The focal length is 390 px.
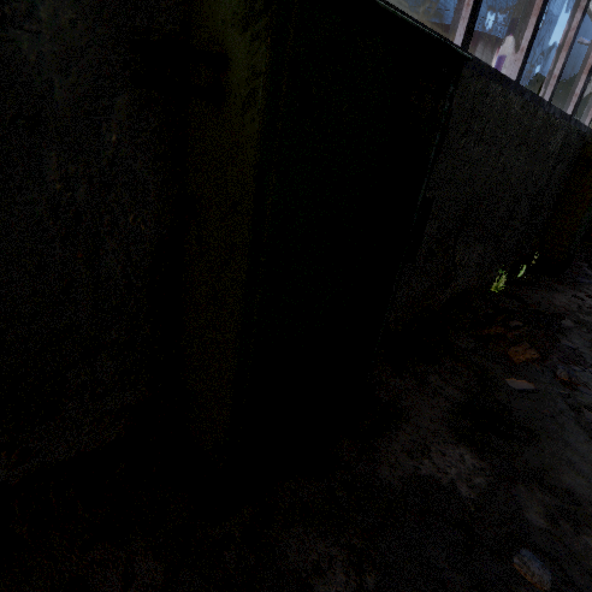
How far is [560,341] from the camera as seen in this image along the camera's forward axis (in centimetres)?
477

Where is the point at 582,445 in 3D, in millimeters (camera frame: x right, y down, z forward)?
(2411, 1250, 3101)

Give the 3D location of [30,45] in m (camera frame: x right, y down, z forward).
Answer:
(-0.78, -0.74, 1.18)

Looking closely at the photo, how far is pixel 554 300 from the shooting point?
6.22m

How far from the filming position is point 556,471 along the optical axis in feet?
9.21

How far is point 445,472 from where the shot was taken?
105 inches

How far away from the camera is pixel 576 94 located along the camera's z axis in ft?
17.5

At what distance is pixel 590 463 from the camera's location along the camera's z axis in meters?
2.93

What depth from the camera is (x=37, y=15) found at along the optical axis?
1160mm

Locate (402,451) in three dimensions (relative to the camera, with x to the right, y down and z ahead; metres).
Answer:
(0.79, 1.13, 2.77)

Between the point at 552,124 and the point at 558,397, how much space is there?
3.58 m

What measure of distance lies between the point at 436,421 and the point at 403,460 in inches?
22.9

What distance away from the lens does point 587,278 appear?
7751 mm

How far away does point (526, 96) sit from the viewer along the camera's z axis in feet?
13.2

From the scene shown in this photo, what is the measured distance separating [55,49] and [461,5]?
280 centimetres
